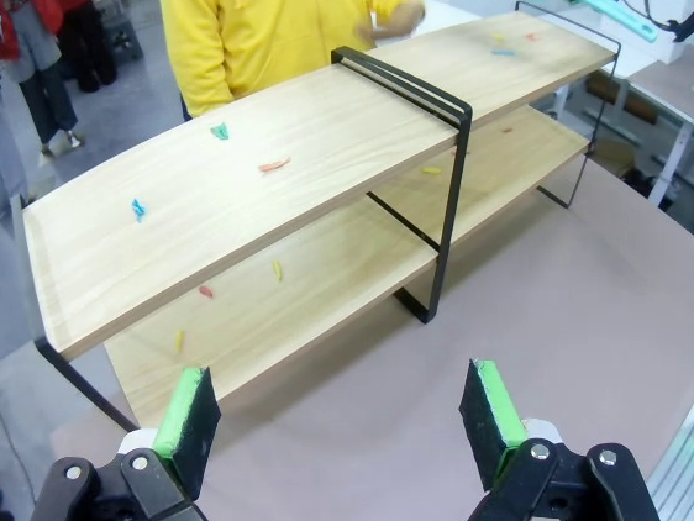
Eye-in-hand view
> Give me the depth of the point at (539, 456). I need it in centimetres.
8.9 centimetres
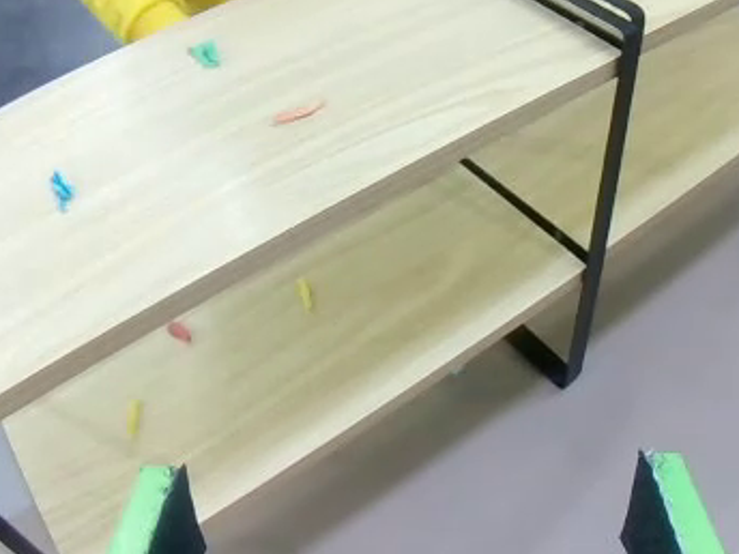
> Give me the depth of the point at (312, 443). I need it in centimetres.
47.0 centimetres
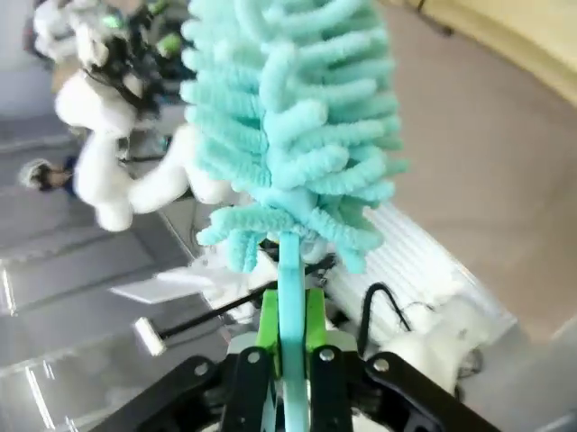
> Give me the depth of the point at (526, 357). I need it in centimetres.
114.5 centimetres
